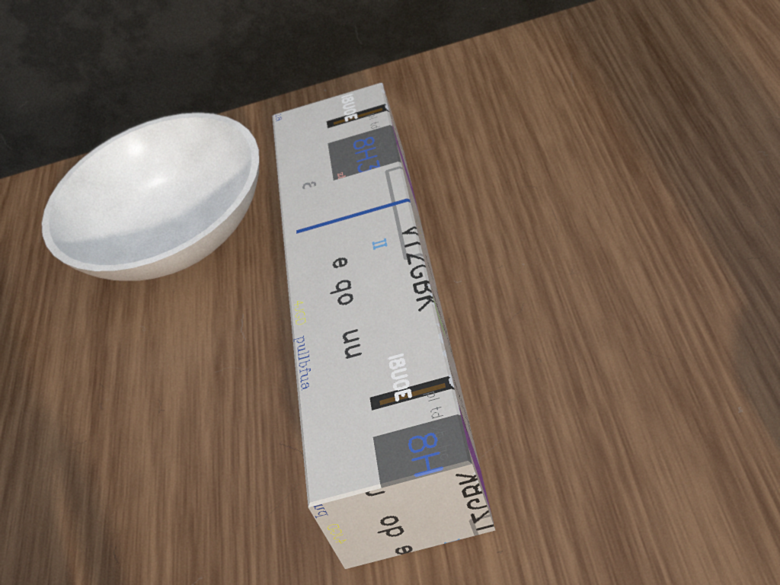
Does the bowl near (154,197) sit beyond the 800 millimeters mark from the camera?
No.

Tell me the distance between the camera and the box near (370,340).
297 millimeters.

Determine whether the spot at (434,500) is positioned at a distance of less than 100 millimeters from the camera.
No.

